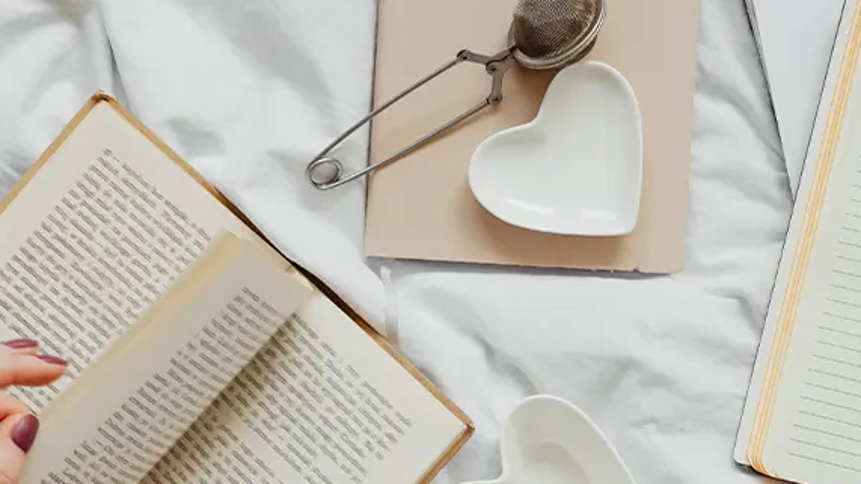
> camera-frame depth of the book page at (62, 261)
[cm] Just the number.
71.8
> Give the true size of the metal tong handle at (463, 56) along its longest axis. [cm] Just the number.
9.9
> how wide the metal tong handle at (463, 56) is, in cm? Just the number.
2.4
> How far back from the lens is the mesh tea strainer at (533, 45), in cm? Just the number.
72.7
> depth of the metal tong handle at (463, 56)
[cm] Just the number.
73.3
